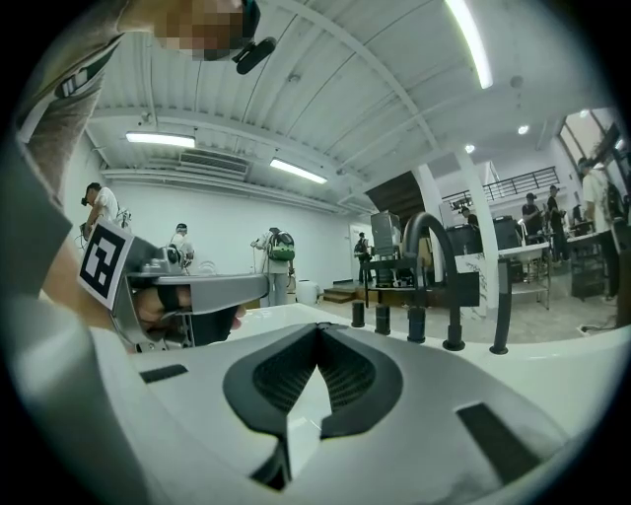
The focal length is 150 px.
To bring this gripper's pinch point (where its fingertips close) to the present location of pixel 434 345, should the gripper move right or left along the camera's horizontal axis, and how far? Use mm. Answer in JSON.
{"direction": "right", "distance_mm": 286}

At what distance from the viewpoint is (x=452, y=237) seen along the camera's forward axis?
2072 mm

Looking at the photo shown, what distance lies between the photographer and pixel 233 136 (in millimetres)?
1888

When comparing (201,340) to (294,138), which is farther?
(294,138)

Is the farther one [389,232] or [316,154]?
[389,232]

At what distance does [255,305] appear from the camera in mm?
2307

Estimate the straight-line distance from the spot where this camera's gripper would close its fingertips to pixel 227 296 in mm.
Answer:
73

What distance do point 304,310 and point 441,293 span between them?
2.48m

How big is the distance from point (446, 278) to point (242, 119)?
4299 millimetres

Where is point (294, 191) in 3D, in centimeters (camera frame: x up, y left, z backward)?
(158.7, 58.8, -386.5)

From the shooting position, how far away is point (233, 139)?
1946 mm

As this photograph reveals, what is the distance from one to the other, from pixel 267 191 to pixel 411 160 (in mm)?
3032

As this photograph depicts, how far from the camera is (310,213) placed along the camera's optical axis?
4.26 m

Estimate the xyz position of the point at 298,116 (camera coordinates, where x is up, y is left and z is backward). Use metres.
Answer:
(1.933, 0.257, -1.723)

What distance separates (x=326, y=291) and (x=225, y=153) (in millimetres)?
3815

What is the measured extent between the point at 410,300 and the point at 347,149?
3.01 metres

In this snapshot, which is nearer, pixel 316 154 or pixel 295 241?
pixel 316 154

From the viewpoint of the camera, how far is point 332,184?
3.62 m

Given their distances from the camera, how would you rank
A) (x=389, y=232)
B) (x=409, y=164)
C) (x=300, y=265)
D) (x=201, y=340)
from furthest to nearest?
(x=300, y=265)
(x=389, y=232)
(x=409, y=164)
(x=201, y=340)

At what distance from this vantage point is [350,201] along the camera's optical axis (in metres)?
4.23

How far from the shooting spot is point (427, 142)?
201.6cm

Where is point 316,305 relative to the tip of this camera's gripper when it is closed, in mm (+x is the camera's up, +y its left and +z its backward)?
(-1173, -29, -3095)

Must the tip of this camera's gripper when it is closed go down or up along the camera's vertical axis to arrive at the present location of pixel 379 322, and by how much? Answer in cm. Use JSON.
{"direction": "down", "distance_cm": 15.5}

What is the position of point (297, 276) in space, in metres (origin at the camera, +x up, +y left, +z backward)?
(-0.675, 0.478, -3.748)

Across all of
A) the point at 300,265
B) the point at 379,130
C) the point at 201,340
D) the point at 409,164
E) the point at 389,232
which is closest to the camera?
the point at 201,340

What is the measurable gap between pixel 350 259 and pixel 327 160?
327.3cm

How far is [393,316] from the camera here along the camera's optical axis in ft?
6.65
